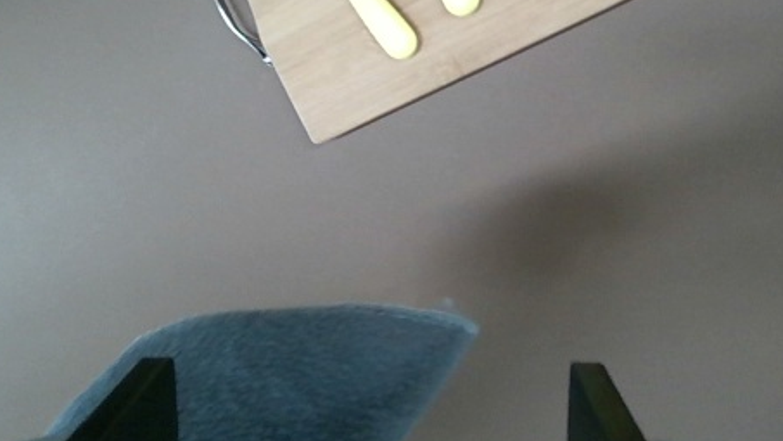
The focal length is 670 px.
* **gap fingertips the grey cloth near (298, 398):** 4.0 cm.
